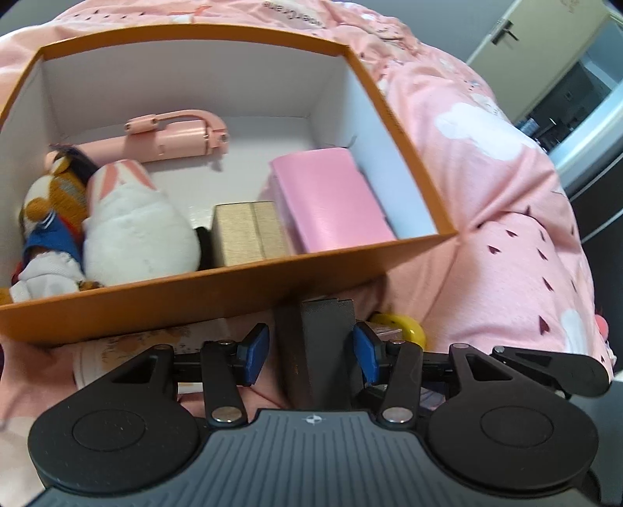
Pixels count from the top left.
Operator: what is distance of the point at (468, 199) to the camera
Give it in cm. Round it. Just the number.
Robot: 29
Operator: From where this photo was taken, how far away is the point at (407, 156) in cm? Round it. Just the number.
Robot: 21
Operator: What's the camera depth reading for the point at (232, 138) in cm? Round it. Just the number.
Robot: 27
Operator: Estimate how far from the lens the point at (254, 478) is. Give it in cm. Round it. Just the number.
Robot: 4
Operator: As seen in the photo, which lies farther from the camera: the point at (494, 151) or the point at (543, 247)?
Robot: point at (494, 151)
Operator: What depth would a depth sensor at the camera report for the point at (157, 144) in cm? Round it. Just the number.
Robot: 21
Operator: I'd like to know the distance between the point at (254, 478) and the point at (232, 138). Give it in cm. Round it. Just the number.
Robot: 29
